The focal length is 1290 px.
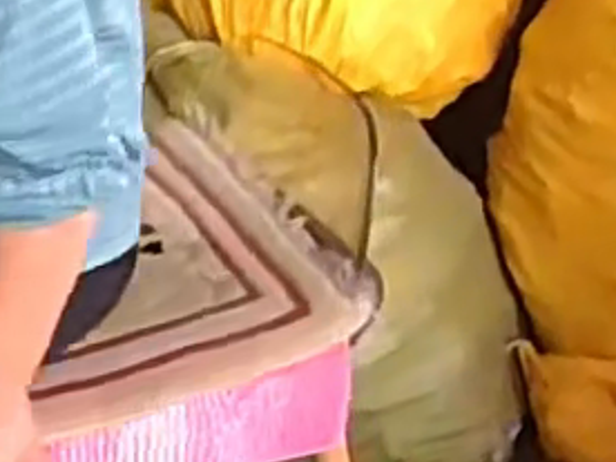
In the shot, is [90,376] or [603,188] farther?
[603,188]

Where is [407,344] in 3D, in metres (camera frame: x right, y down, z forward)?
(0.128, 0.145, 1.668)

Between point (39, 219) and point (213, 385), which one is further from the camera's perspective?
point (213, 385)

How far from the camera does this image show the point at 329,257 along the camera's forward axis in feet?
3.809

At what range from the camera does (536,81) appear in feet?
5.655

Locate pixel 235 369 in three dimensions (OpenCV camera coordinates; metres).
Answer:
(-0.059, 0.114, 1.093)

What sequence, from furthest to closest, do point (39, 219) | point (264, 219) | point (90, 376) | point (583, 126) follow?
point (583, 126), point (264, 219), point (90, 376), point (39, 219)

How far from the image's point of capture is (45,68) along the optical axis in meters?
0.871

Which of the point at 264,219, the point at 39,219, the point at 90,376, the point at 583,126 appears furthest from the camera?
the point at 583,126

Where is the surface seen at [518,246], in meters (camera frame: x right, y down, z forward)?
(0.296, 0.022, 1.803)

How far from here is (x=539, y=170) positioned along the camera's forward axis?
174.8 cm

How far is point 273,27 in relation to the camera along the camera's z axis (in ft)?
5.665

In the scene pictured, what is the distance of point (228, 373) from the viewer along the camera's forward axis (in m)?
1.093

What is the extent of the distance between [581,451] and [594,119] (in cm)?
43.3

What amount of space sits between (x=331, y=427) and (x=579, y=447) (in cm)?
61.6

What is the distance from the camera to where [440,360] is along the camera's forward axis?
1.674 meters

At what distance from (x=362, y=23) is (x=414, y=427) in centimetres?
53.7

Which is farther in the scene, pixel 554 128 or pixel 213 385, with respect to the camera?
pixel 554 128

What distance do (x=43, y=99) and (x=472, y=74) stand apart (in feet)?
3.351

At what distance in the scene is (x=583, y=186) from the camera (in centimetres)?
168.2

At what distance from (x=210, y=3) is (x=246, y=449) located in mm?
804

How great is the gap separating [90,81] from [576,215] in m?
0.959

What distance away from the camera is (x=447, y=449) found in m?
1.647
